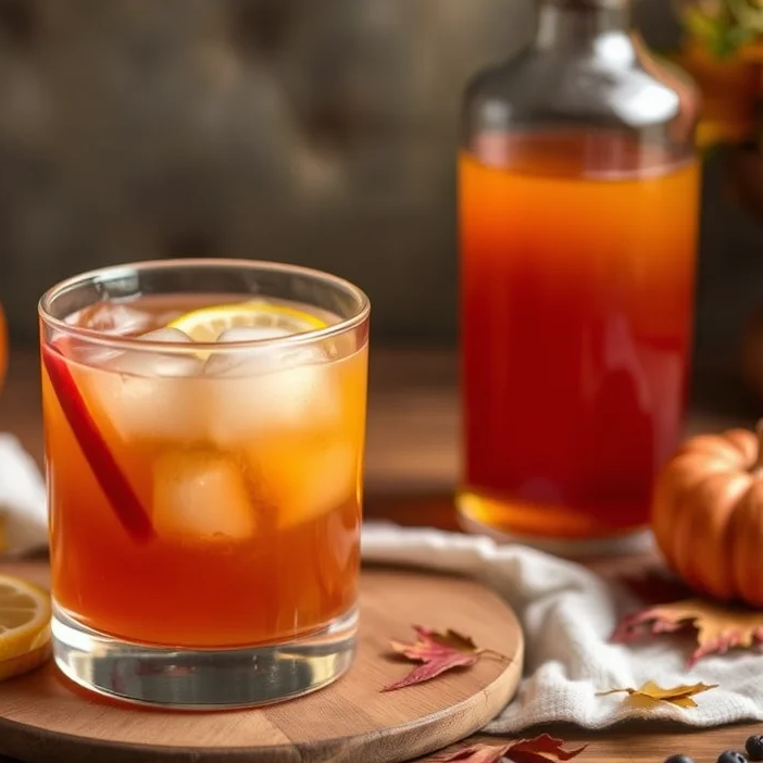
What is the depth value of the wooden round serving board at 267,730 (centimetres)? Approximately 65 centimetres
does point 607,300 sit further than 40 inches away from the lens No
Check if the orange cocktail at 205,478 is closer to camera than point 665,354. Yes
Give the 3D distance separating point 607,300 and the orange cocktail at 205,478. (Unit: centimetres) Approximately 18 centimetres
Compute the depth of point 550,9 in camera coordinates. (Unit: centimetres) Approximately 78 centimetres
